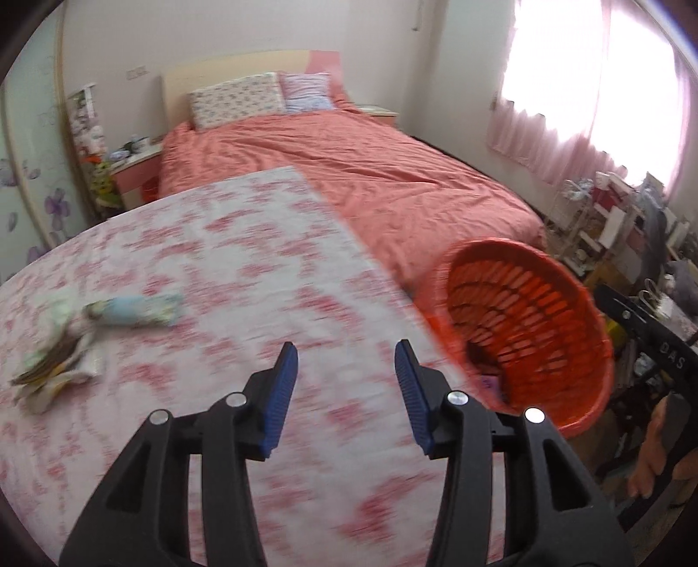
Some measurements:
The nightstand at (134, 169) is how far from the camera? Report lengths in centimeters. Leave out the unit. 128.8
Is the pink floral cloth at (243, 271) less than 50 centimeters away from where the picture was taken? yes
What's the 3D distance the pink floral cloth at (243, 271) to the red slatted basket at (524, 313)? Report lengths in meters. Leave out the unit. 0.416
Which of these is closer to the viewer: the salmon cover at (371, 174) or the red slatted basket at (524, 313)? red slatted basket
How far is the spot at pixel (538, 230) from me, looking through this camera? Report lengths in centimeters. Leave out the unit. 97.2
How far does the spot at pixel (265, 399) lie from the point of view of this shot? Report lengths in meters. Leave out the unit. 0.076
